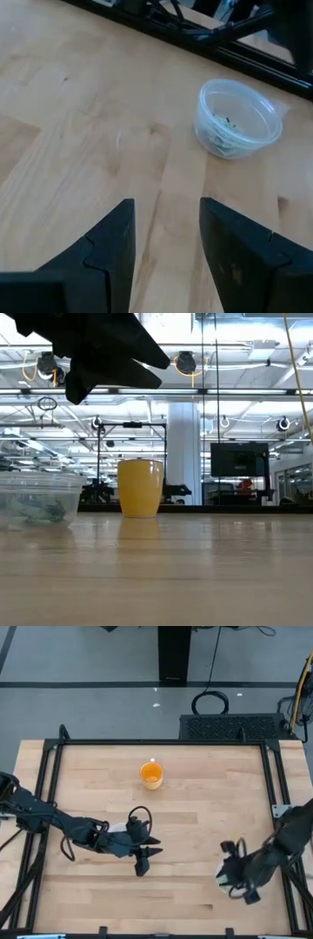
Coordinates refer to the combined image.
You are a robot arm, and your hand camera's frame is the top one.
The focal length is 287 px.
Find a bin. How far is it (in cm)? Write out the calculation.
Location: (276, 119)
Endpoints: (196, 113), (281, 129)
Apparent size = √((281 − 196)² + (129 − 113)²) = 86 px
Real size ≈ 10.0 cm
Depth = focal length × real size ÷ apparent size = 287 × 10.0 ÷ 86 = 33.4 cm
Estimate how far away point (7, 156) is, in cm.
27.4
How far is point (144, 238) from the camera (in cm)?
26.0
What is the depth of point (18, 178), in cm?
26.3
